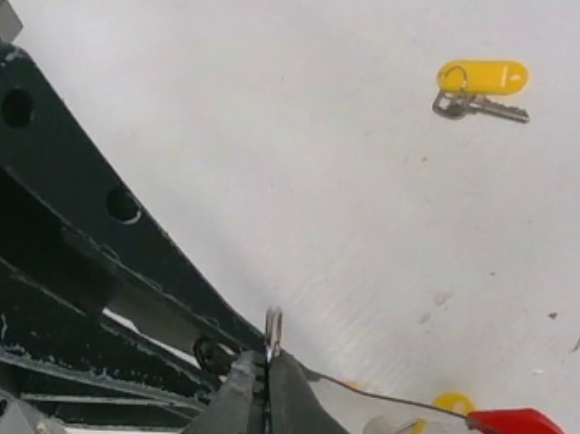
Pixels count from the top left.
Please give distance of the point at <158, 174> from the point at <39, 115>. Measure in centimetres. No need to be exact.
30cm
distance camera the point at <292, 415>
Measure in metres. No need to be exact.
0.10m
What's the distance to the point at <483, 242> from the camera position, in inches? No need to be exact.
14in
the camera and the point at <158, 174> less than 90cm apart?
yes
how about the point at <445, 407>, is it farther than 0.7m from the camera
no
